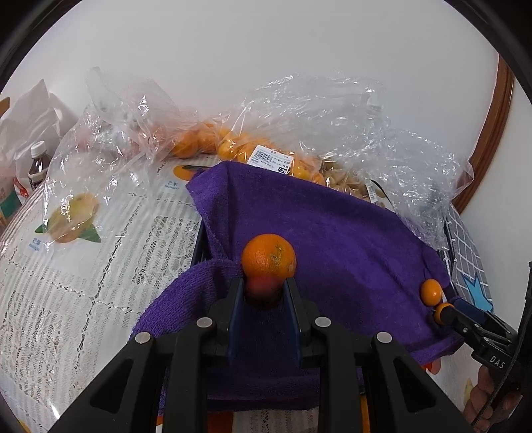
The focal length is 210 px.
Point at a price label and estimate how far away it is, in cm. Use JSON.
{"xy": [272, 161], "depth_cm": 27.8}
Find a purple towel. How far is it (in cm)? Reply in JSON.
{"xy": [332, 233], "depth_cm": 23.6}
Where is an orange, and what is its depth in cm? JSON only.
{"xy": [268, 256], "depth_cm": 13.9}
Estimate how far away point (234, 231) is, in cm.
18.6
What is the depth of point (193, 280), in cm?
10.5
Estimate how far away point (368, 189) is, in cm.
28.9
